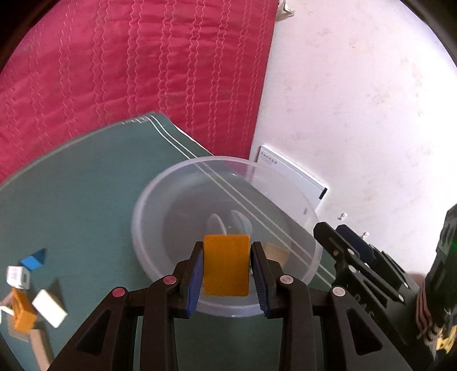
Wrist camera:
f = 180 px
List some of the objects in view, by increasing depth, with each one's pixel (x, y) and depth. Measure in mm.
wooden block: [272, 252]; 179 mm
clear plastic bowl: [192, 199]; 242 mm
white rectangular box: [313, 189]; 739 mm

